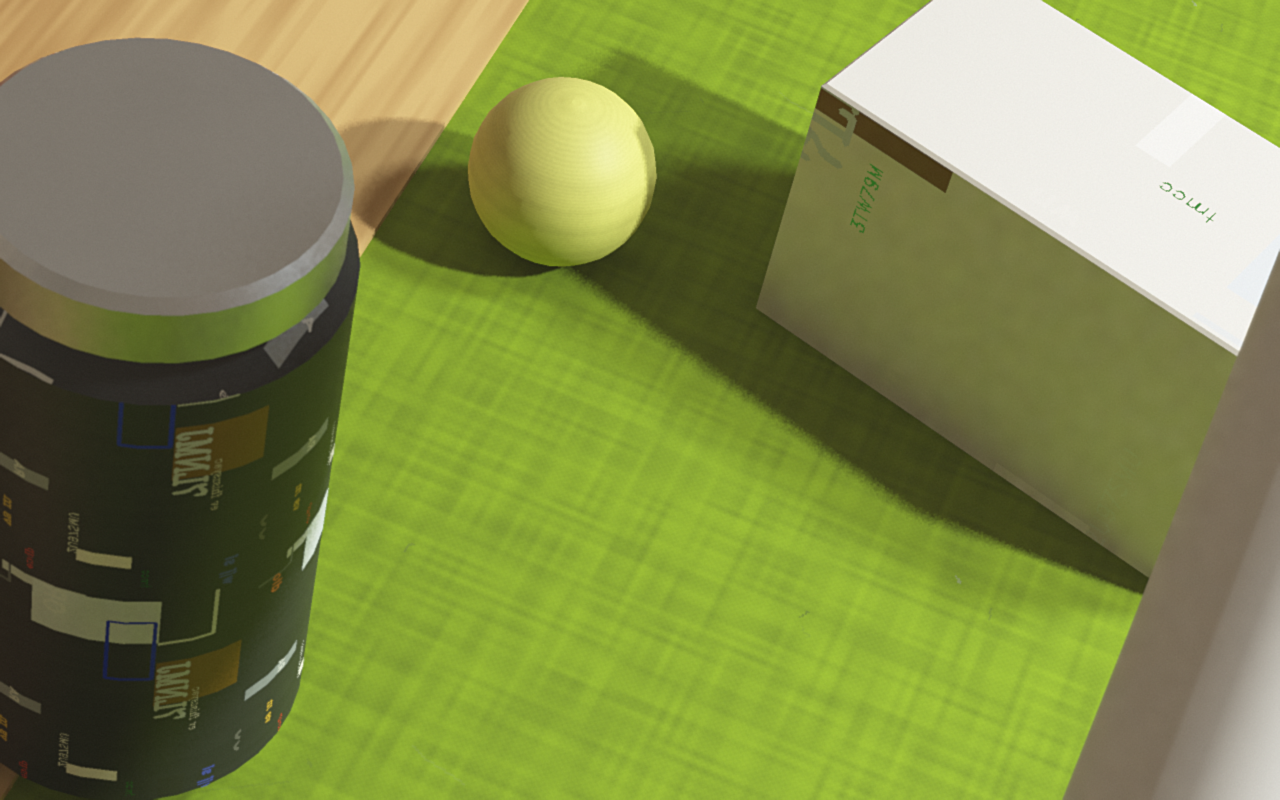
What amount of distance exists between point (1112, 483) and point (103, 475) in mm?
244

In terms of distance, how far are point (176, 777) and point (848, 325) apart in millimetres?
195

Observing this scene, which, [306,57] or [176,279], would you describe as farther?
[306,57]

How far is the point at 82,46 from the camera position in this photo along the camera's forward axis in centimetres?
48.2

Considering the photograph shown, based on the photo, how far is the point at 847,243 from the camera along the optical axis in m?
0.638

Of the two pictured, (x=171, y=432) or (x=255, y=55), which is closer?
(x=171, y=432)

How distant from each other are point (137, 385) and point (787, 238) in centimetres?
22.4

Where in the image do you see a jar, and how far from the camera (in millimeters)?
(163, 408), 460 millimeters

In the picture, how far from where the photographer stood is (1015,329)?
0.619 meters

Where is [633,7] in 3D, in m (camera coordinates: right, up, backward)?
(-0.002, 0.100, -0.733)

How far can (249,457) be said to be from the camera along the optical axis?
0.478 m

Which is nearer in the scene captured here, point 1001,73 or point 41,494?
point 41,494

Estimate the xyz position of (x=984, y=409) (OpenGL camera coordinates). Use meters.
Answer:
(0.076, -0.002, -0.638)

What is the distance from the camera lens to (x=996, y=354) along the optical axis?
0.627m

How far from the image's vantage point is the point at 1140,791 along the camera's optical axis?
309 millimetres

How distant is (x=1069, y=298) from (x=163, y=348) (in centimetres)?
22.4

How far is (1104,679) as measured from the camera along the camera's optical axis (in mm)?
613

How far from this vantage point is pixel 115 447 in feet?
1.531
